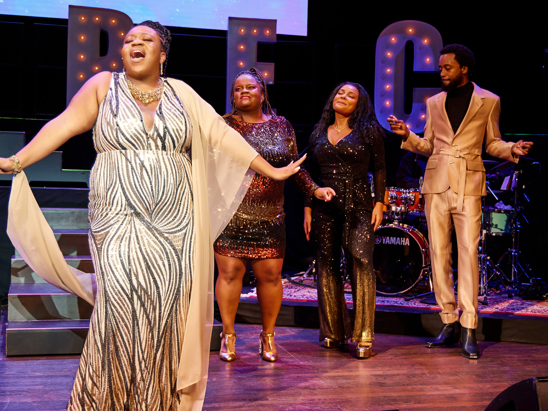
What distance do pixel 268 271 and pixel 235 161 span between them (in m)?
1.22

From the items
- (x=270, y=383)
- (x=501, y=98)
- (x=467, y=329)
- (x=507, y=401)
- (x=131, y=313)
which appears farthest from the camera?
(x=501, y=98)

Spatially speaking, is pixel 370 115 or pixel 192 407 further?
pixel 370 115

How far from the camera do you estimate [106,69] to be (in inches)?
250

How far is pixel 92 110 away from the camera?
2.28m

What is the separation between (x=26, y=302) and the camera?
12.6 ft

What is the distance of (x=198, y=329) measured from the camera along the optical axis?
2323 millimetres

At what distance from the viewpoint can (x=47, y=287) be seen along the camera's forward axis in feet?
13.8

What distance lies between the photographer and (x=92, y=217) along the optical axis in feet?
7.45

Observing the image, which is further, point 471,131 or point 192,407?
point 471,131

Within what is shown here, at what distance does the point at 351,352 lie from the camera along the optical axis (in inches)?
155

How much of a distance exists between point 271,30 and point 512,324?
420 centimetres

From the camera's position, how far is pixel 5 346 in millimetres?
3738

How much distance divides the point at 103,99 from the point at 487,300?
4.62 meters

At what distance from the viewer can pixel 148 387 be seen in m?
2.21

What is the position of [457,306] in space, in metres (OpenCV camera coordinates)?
(1.40, 0.77, 4.28)

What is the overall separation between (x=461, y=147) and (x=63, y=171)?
4244mm

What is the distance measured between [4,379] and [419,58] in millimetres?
5763

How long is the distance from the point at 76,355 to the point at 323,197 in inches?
77.2

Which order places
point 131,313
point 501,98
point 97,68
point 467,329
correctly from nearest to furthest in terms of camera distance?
point 131,313, point 467,329, point 97,68, point 501,98

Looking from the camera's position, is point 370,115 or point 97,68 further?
point 97,68

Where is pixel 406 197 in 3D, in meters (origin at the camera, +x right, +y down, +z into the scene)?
(1.43, -0.08, 6.06)

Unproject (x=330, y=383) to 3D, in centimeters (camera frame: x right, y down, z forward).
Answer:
(32, 102, 321)
